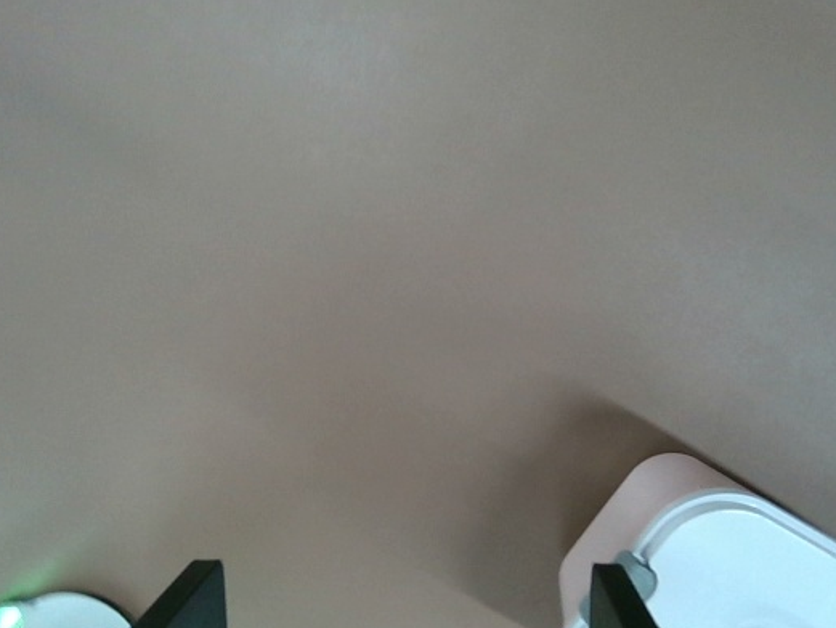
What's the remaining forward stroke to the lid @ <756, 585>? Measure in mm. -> 288 mm.
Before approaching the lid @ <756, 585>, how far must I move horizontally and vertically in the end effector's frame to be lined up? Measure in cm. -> 24.2 cm to the right; 13.2 cm down.
